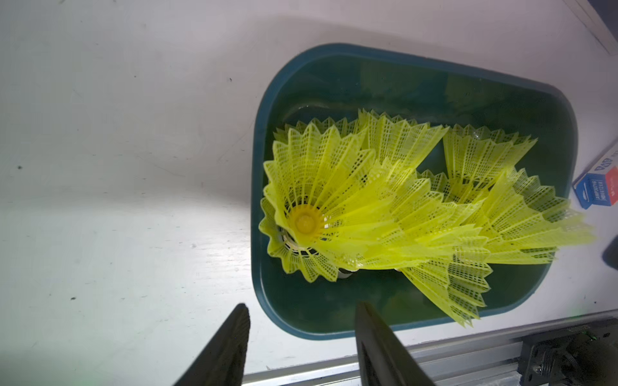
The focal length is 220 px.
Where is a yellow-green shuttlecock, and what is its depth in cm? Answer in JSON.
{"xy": [329, 198], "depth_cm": 13.8}
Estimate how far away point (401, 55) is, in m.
0.123
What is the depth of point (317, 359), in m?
0.218
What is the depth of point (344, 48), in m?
0.114
